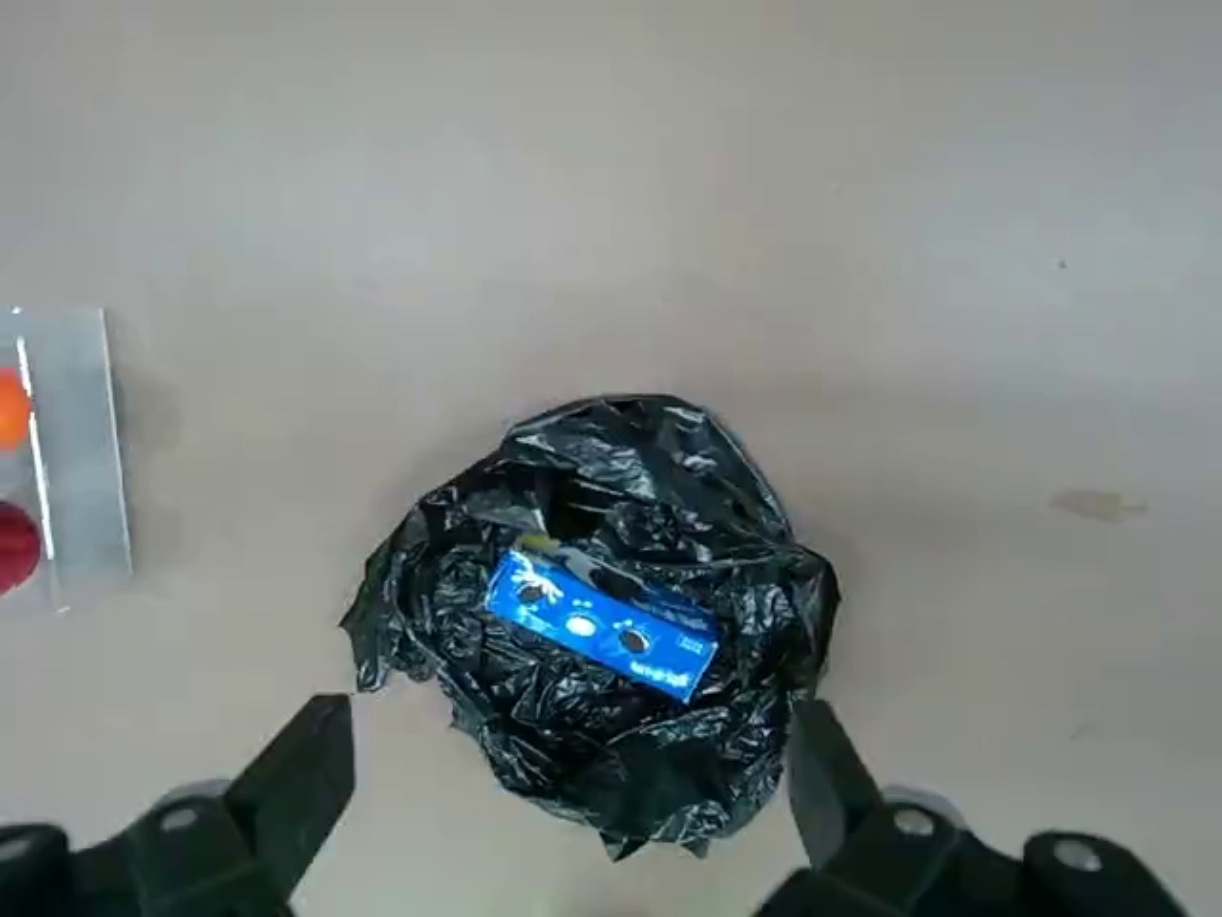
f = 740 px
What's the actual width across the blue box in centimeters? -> 6.9 centimetres
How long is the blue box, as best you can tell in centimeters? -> 17.7 centimetres
